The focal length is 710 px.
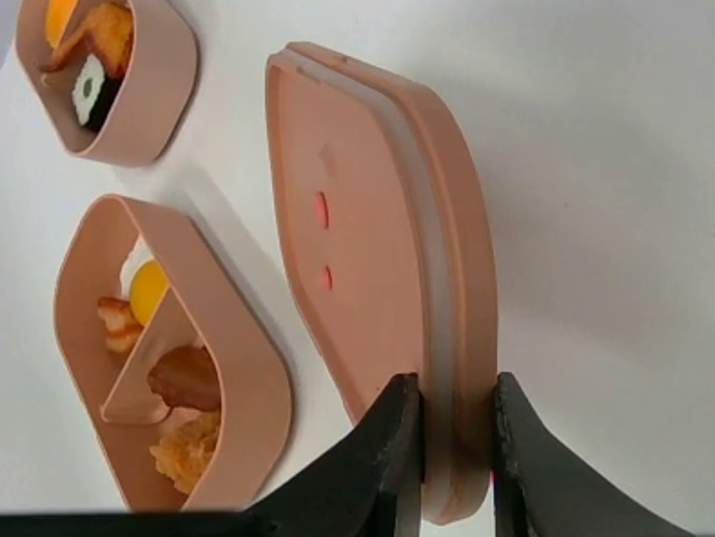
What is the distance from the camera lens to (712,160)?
0.211 meters

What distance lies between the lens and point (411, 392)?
13.1 cm

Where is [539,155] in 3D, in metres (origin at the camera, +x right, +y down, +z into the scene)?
(0.067, -0.042, 0.258)

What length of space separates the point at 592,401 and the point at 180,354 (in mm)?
223

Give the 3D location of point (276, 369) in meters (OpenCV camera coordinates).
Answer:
(-0.037, 0.047, 0.336)

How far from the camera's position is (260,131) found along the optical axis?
0.387m

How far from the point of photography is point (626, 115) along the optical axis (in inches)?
9.23

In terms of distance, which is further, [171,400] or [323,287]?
[171,400]

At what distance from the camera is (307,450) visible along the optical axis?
0.330 metres

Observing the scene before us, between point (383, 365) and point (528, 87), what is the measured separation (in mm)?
134

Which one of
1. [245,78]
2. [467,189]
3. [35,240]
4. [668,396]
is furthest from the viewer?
[35,240]

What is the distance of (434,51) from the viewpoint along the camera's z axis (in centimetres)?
30.3

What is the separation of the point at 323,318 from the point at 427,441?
12.0 centimetres

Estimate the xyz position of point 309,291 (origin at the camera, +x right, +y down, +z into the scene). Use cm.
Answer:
(-1.7, 0.8, 26.1)

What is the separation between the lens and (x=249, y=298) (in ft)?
1.234

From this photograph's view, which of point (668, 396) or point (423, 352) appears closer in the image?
point (423, 352)

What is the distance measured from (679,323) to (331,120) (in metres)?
0.124

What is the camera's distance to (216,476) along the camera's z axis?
31.5 cm

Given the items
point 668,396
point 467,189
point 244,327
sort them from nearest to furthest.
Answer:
point 467,189 → point 668,396 → point 244,327

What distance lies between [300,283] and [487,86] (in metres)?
0.107

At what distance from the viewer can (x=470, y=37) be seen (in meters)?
0.290

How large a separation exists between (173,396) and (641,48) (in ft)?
0.865

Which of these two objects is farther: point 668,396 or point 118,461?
point 118,461
